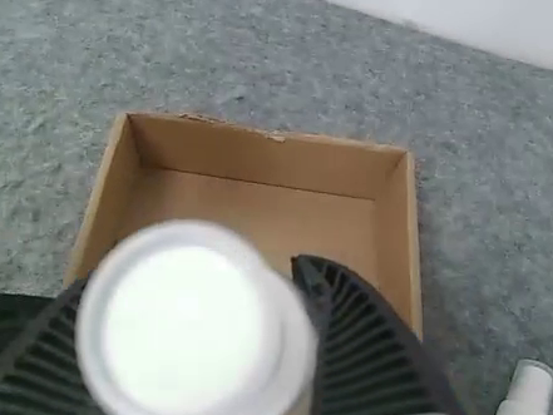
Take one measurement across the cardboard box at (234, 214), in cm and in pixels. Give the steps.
Real size: about 19.8 cm
Edges: (93, 193), (416, 241)
Size in the image = sqrt((416 - 93)^2 + (241 - 193)^2) = 327 px
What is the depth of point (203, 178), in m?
0.42
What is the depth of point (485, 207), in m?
0.43
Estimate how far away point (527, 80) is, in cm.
50.3
